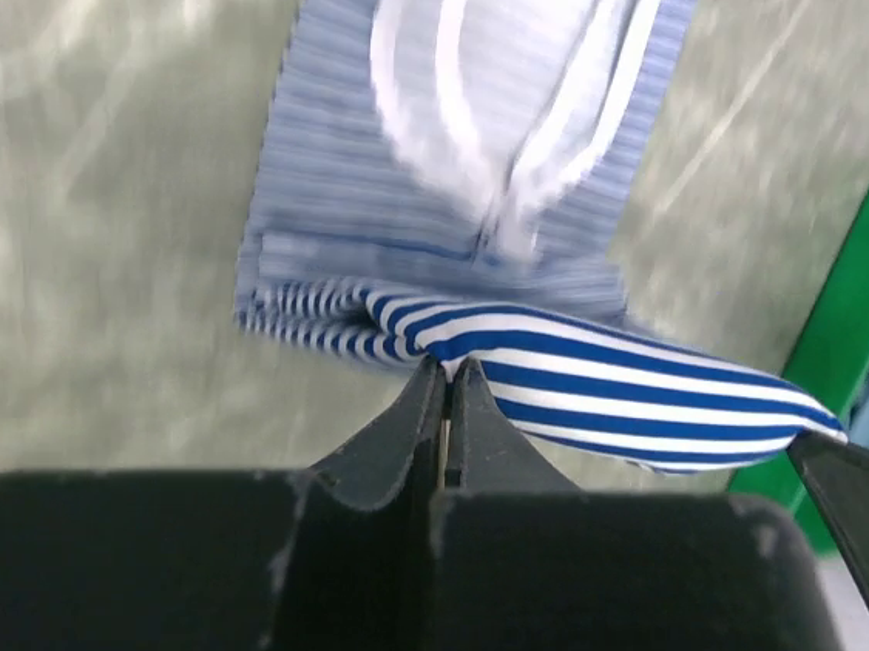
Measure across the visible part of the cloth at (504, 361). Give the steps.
Actual size ~ 21.0 cm
Edge pixels: (266, 293), (787, 442)
Size in the image = sqrt((787 - 266)**2 + (442 - 293)**2) = 542 px
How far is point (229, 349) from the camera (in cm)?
25.7
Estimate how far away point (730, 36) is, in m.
0.349
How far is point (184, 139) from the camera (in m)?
0.219
